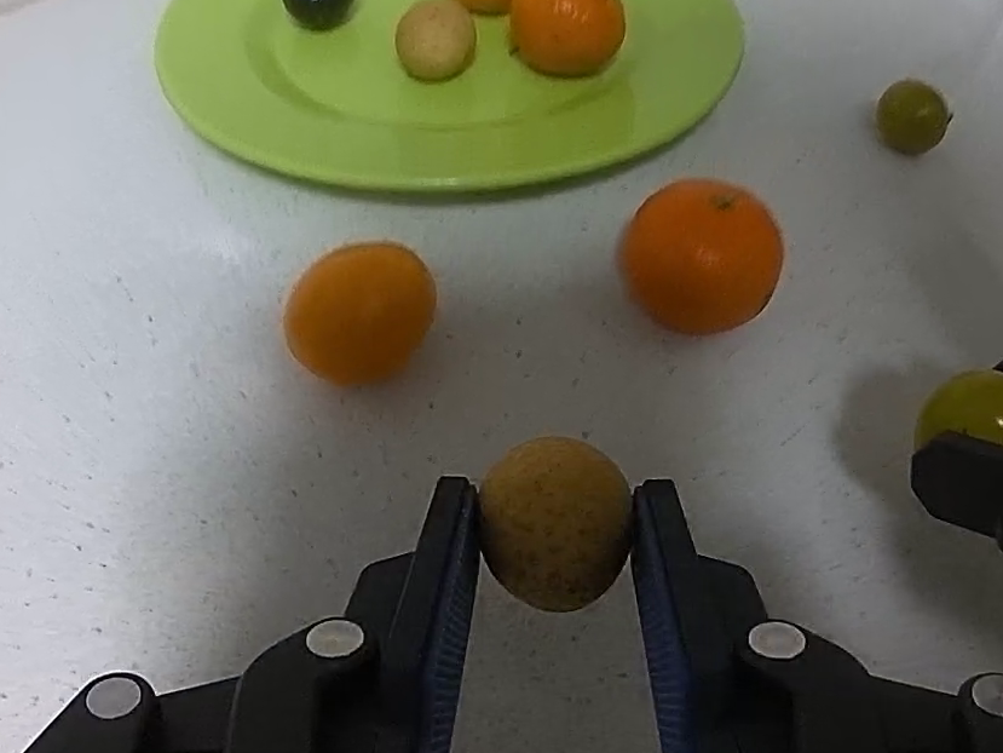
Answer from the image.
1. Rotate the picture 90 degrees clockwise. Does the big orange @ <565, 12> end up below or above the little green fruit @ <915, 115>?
above
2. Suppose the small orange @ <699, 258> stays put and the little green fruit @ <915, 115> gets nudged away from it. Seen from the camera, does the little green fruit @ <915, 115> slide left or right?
right
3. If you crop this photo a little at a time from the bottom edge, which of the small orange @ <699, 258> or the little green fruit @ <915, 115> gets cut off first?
the small orange
